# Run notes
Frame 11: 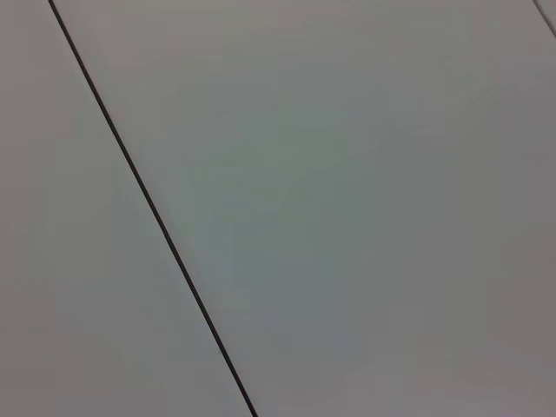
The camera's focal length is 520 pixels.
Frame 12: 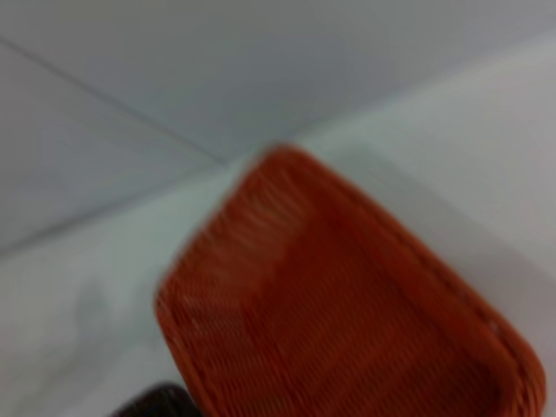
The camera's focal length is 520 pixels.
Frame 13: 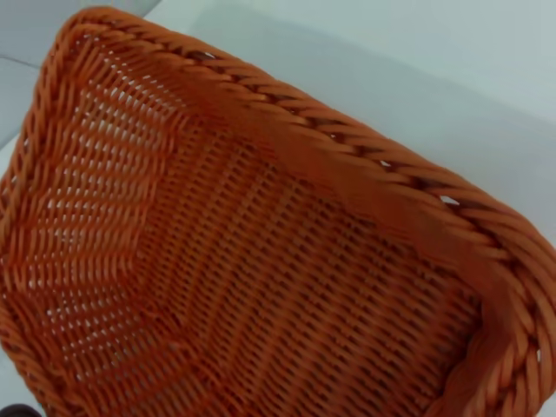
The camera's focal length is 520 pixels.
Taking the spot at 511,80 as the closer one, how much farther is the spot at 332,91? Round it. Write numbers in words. Five centimetres.
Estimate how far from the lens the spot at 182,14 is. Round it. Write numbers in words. Thirty-seven centimetres.
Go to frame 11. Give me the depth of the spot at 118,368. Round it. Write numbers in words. Thirty-seven centimetres.
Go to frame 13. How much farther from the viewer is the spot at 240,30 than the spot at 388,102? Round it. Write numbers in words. Seven centimetres.
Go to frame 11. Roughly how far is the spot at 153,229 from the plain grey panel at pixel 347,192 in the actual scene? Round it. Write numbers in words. Fifteen centimetres.
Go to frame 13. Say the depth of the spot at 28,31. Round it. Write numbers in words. Thirty-seven centimetres.
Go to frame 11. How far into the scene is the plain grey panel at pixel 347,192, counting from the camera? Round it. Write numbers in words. Forty-one centimetres.
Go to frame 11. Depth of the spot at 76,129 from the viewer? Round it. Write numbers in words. Forty centimetres.
